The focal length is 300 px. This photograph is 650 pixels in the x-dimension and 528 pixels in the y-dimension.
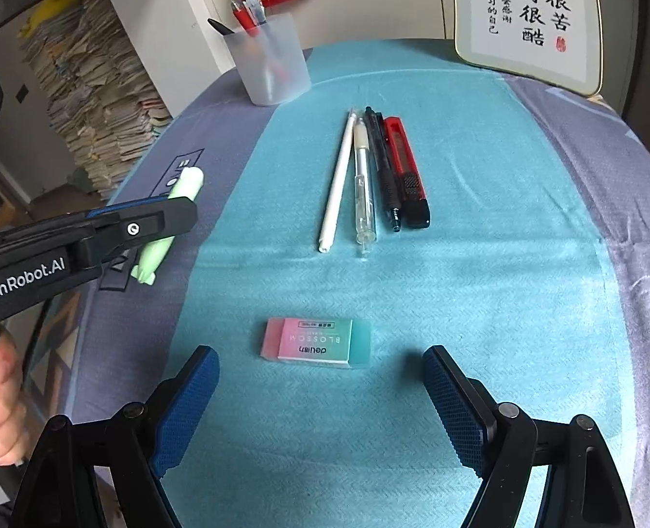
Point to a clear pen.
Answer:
(363, 179)

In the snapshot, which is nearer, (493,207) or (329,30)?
(493,207)

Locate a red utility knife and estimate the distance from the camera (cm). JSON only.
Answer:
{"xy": [407, 169], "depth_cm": 17.6}

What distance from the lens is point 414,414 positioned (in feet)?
0.347

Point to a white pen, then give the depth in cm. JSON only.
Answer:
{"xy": [337, 179], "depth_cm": 18.7}

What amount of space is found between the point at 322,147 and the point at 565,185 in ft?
0.600

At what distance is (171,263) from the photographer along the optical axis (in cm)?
18.4

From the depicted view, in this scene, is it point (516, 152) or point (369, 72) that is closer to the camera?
point (516, 152)

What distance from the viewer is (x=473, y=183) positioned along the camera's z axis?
167 millimetres

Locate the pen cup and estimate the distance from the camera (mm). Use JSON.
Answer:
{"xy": [271, 60], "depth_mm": 246}

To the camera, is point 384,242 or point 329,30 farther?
point 329,30

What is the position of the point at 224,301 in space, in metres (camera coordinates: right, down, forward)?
(-0.055, 0.020, 0.157)

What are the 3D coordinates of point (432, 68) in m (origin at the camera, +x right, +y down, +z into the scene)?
(0.125, -0.226, 0.276)

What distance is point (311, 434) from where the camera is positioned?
11.0 centimetres

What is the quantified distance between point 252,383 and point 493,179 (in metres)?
0.183

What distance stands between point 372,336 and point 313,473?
0.066m

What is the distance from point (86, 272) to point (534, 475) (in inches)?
7.14

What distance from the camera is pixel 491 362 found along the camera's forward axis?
0.109 metres

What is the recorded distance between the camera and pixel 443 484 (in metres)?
0.086

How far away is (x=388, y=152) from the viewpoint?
193mm

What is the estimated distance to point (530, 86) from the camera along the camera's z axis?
8.93 inches
